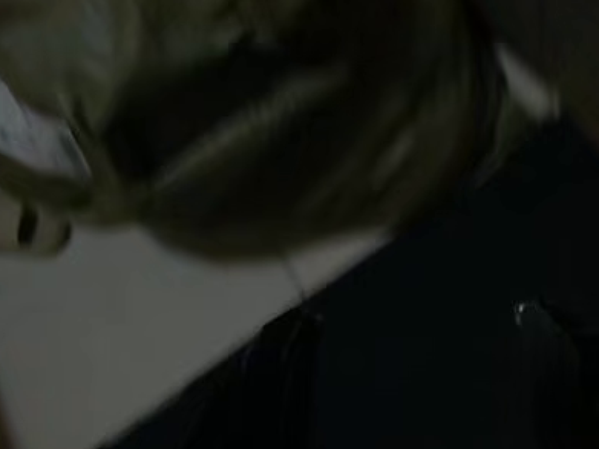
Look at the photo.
Query: What depth does the camera see the point at (210, 123) at?
Result: 56.5 centimeters
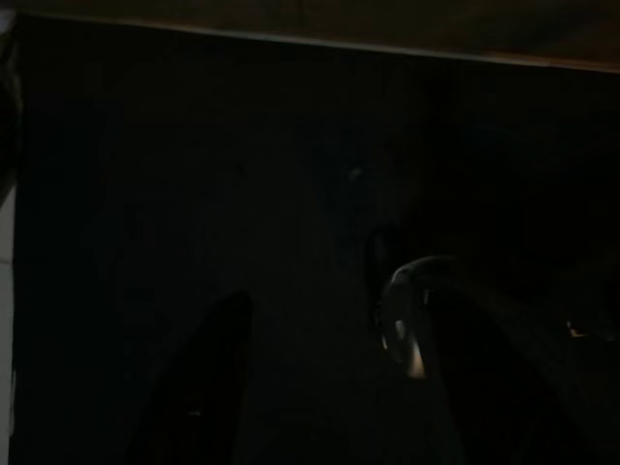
Query: What depth does the camera see the point at (243, 88) at?
Result: 63.8 centimeters
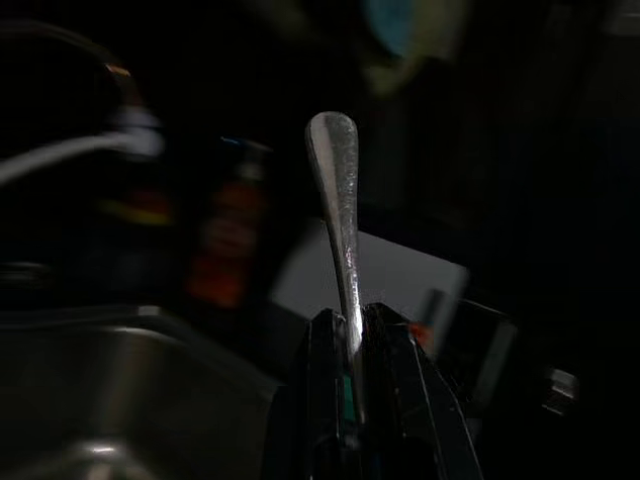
Query: What depth does the camera see the point at (342, 387) at?
Result: 7.6 centimeters
